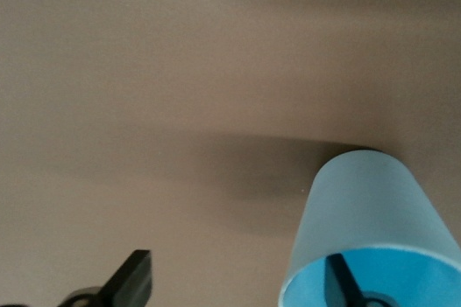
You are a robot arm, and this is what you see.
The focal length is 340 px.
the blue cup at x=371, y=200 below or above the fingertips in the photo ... above
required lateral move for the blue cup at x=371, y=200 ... right
